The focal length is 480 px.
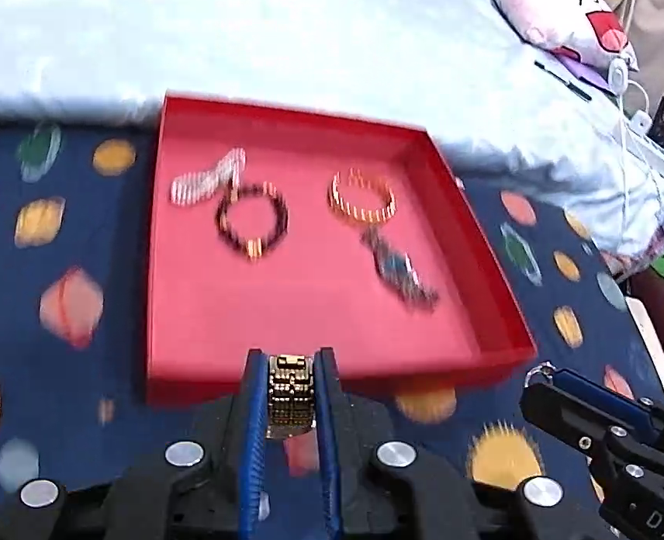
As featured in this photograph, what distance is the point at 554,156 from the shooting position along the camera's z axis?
548 mm

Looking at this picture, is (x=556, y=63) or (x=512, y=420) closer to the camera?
(x=512, y=420)

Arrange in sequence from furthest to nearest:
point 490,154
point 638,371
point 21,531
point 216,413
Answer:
point 490,154
point 638,371
point 216,413
point 21,531

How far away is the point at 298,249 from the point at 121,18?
0.322 metres

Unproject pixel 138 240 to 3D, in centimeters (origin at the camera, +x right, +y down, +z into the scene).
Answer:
(-13.3, -1.9, 31.0)

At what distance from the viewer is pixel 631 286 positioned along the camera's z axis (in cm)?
105.5

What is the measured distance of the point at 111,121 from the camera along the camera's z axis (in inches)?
13.95

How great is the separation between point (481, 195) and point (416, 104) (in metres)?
0.121

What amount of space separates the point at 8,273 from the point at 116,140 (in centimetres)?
15.8

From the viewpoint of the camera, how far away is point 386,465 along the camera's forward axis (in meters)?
0.073

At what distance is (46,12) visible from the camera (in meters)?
0.380

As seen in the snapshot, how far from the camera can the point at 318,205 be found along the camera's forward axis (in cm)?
38.8

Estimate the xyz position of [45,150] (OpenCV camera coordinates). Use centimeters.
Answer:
(-23.4, -9.5, 33.1)

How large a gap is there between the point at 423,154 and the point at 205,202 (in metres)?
0.206

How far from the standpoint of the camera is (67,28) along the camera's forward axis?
375 mm

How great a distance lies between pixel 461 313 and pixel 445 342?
3.6 cm

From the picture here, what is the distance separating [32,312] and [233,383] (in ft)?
0.457

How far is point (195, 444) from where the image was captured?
0.247 ft

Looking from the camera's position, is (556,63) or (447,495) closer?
(447,495)

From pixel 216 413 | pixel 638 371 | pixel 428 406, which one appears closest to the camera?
pixel 216 413

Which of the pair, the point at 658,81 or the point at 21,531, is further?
the point at 658,81

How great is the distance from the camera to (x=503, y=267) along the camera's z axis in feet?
1.380

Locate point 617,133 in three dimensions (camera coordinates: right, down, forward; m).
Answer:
(0.524, -0.235, 0.728)
